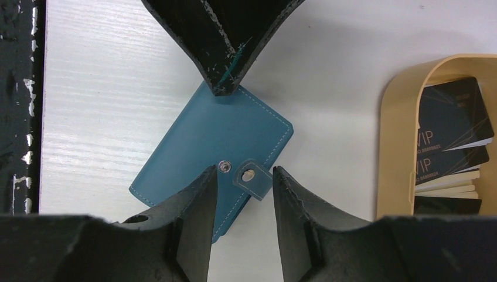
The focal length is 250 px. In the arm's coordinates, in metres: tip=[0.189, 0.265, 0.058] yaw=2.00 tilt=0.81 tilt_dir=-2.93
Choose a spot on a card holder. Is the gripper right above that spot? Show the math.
Card holder: at (228, 132)
Spot straight below the gripper: (235, 161)
Error right in the image ≈ -0.005 m
Error up in the image ≈ 0.021 m
Image right, in the arm's axes = (cos(yaw), sin(yaw)) = (cos(2.00), sin(2.00)) = (-0.416, 0.909)
Image up, in the arm's axes = (-sin(yaw), cos(yaw)) = (-0.909, -0.416)
Move = error right × image right + error up × image up = -0.005 × (-0.416, 0.909) + 0.021 × (-0.909, -0.416) = (-0.017, -0.013) m
Goal = tip + move = (0.189, 0.265) + (-0.017, -0.013) = (0.172, 0.252) m
Distance to move = √((-0.017)² + (-0.013)²) = 0.021 m
Lined up (within 0.02 m)? 0.021 ≥ 0.02, so no
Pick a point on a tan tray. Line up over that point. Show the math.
Tan tray: at (461, 66)
Spot straight below the gripper: (235, 161)
Error right in the image ≈ 0.185 m
Error up in the image ≈ 0.072 m
Image right, in the arm's axes = (cos(yaw), sin(yaw)) = (cos(2.00), sin(2.00)) = (-0.416, 0.909)
Image up, in the arm's axes = (-sin(yaw), cos(yaw)) = (-0.909, -0.416)
Move = error right × image right + error up × image up = 0.185 × (-0.416, 0.909) + 0.072 × (-0.909, -0.416) = (-0.142, 0.138) m
Goal = tip + move = (0.189, 0.265) + (-0.142, 0.138) = (0.047, 0.403) m
Distance to move = √((-0.142)² + 0.138²) = 0.198 m
Lined up before moving (within 0.02 m)? 0.198 ≥ 0.02, so no
